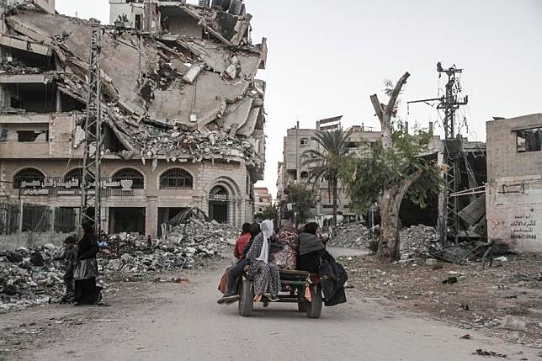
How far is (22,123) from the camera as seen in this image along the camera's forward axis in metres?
52.5

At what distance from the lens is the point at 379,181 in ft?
79.6

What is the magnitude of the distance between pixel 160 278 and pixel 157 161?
111 feet

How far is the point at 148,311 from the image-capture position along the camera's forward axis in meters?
10.8

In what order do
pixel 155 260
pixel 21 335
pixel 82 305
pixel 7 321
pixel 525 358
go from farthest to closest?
pixel 155 260, pixel 82 305, pixel 7 321, pixel 21 335, pixel 525 358

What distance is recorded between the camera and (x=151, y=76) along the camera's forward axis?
58.0 meters

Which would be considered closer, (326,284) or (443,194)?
(326,284)

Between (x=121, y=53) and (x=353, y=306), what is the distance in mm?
51201

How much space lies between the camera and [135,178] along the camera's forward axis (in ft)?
175

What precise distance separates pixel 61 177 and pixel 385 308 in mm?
45980

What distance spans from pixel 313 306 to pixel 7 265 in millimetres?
10625

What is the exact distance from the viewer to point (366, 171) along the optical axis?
24.3 meters

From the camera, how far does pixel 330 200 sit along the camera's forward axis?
78.1 m

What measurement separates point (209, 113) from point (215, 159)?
6261mm

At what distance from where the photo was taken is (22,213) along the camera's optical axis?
2347 centimetres

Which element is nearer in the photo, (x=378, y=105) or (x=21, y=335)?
(x=21, y=335)

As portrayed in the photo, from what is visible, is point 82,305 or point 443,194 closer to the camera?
point 82,305

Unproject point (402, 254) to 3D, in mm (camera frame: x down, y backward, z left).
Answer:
(3617, -28562, -6433)

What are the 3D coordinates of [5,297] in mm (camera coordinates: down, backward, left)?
(2496, -12477, 5665)

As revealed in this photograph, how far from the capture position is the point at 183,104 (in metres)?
57.7

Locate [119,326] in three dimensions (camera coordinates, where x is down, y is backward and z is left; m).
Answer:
(2.19, -8.73, 2.25)

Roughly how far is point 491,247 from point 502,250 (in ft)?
6.17

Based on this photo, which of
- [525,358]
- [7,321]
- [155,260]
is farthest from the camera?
[155,260]
